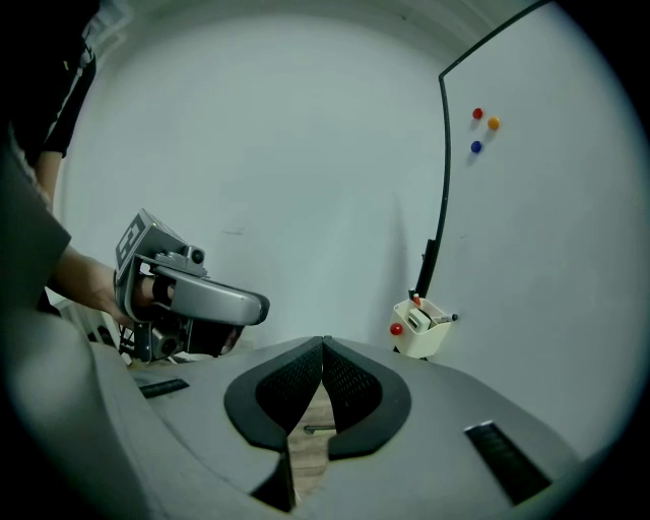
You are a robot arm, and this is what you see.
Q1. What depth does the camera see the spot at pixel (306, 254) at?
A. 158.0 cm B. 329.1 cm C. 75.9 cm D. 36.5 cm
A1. C. 75.9 cm

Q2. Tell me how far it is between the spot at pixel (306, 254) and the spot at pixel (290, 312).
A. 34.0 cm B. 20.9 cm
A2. A. 34.0 cm

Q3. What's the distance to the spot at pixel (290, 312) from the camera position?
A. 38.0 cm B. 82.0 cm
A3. B. 82.0 cm

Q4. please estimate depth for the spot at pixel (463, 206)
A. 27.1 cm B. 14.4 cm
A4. A. 27.1 cm

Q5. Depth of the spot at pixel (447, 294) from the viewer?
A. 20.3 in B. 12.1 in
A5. B. 12.1 in

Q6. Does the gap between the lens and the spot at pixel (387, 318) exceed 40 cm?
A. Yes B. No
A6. A. Yes

